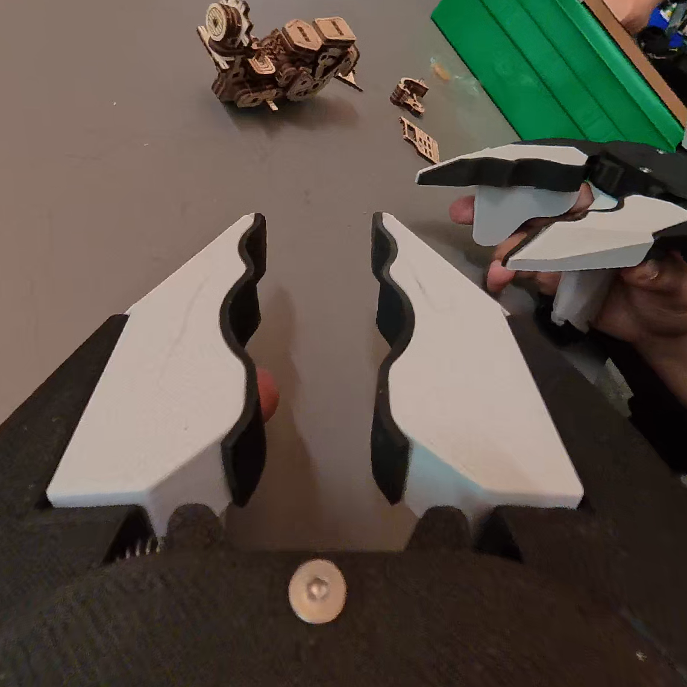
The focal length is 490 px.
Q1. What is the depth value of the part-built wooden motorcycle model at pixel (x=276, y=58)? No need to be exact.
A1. 21 centimeters

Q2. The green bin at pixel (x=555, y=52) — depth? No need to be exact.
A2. 44 centimeters

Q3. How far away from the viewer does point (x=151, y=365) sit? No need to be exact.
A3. 8 centimeters

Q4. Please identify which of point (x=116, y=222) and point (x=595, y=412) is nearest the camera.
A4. point (x=595, y=412)

